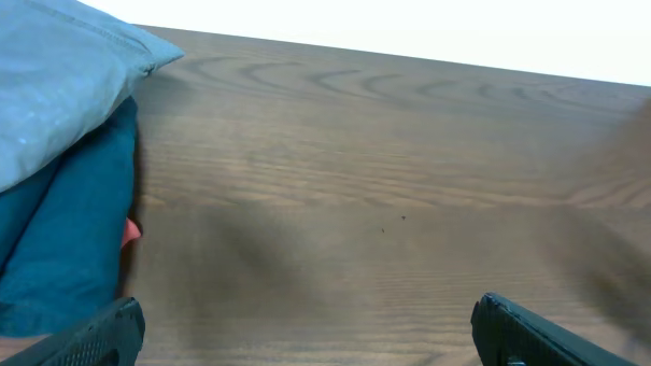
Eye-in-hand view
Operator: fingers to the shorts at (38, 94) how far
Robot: Approx. 0.299 m.
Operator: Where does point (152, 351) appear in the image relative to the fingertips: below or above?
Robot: Below.
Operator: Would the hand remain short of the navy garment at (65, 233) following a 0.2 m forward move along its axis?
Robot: No.
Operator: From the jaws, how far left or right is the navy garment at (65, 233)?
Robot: 0.199 m left.
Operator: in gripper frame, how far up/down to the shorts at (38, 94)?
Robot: 0.020 m up.
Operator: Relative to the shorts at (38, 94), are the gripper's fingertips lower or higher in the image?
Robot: Lower.
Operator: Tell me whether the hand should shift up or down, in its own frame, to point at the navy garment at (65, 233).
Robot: Down.
